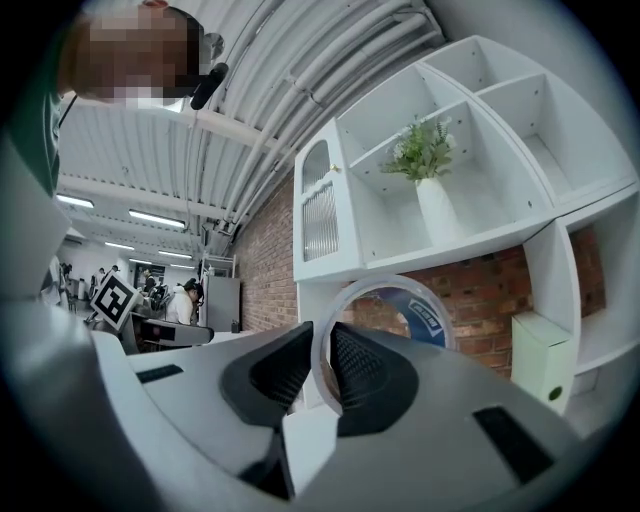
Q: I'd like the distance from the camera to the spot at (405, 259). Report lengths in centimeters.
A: 29.3 centimeters
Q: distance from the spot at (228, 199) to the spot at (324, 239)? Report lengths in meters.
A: 2.951 meters
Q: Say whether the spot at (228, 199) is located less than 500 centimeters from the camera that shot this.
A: yes
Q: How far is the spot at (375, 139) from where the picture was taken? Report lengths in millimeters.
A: 616 millimeters
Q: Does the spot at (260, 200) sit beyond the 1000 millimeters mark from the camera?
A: yes
